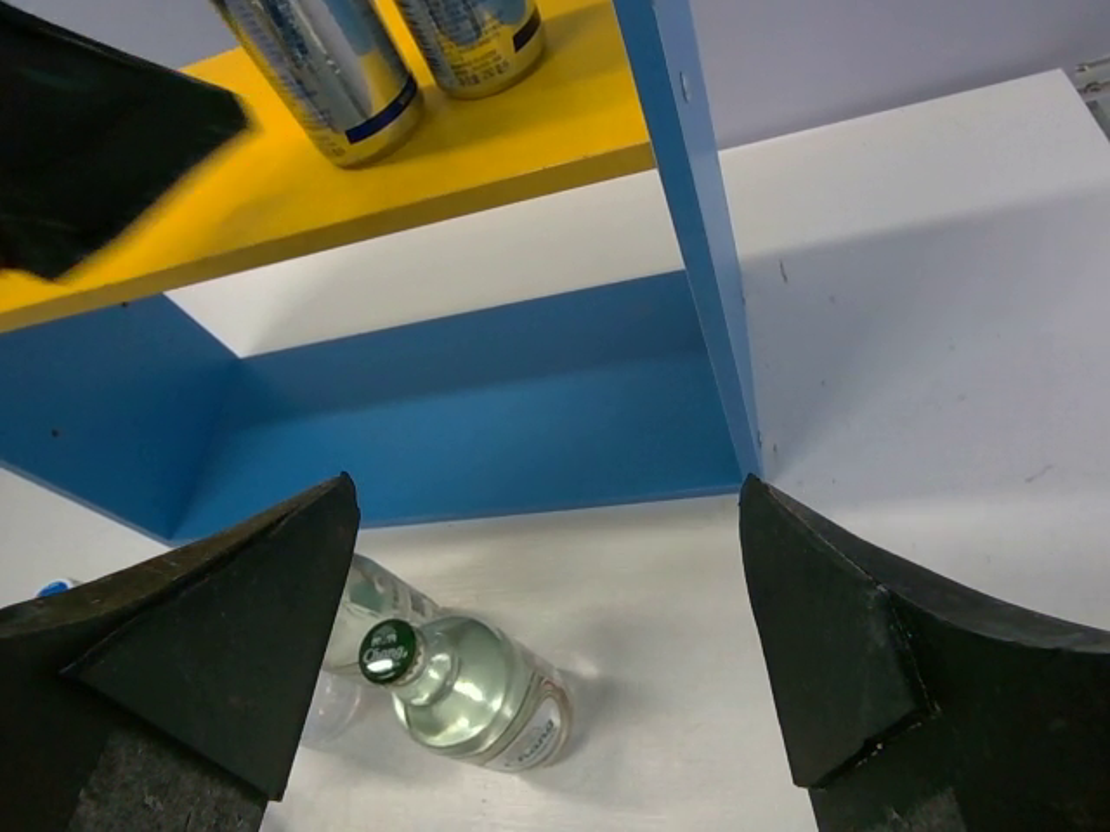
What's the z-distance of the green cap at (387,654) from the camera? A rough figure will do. 11 inches
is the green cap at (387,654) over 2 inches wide nope
